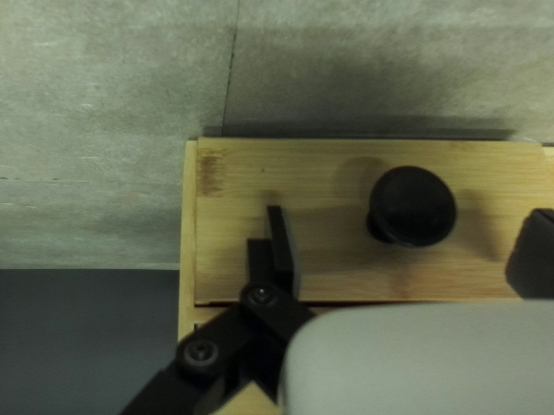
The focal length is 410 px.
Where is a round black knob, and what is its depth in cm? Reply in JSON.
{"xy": [413, 206], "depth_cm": 16.1}
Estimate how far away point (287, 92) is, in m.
0.163
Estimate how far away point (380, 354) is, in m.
0.071
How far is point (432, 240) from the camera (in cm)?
15.4
